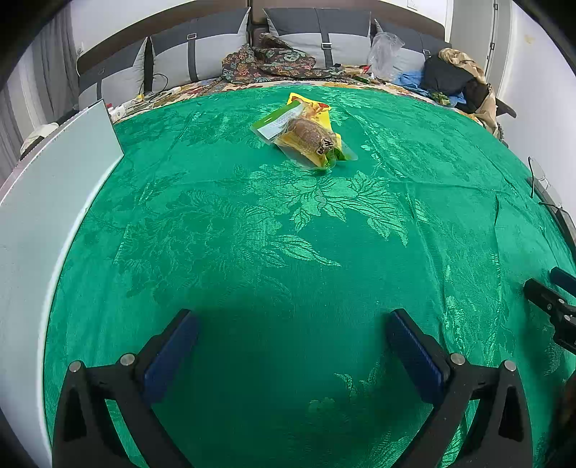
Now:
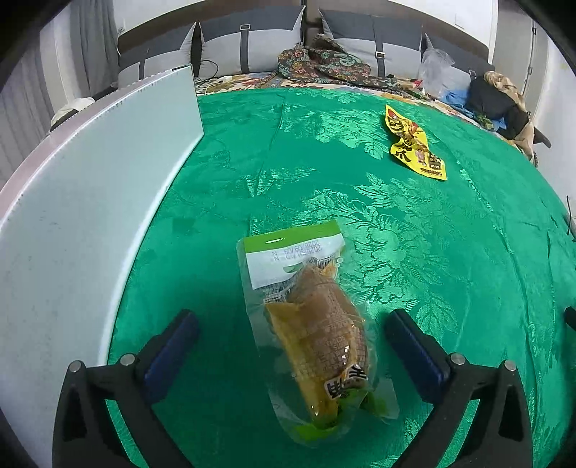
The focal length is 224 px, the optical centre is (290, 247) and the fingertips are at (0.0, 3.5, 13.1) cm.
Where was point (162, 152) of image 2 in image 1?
[80, 182]
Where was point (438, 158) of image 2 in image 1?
[335, 133]
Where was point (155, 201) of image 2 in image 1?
[77, 221]
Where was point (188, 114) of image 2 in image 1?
[103, 144]
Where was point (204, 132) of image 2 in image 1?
[124, 153]
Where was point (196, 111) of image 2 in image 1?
[113, 138]
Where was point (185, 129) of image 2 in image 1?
[102, 157]
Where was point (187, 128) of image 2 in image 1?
[103, 156]
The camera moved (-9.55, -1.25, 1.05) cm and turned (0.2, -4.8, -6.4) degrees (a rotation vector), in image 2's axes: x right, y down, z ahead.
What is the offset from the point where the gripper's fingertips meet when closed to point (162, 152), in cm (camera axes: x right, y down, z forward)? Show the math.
In image 1: (80, 182)
Lens distortion: too large to triangulate
Estimated depth ≈ 16.2 cm
Right of the camera ≈ -11.5 cm
Down from the camera ≈ -8.5 cm
Offset = (right, down, depth) - fingertips = (-11.5, -8.5, 16.2) - (0.0, 3.5, 13.1) = (-11.5, -12.0, 3.1) cm
If I closed now, would that point be between the fingertips? no
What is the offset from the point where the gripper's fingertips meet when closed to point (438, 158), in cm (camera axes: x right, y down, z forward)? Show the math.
In image 1: (335, 133)
Lens distortion: too large to triangulate
Estimated depth ≈ 20.5 cm
Right of the camera ≈ 17.3 cm
Down from the camera ≈ -10.4 cm
Offset = (right, down, depth) - fingertips = (17.3, -10.4, 20.5) - (0.0, 3.5, 13.1) = (17.3, -13.9, 7.4) cm
If I closed now, would that point be between the fingertips? no
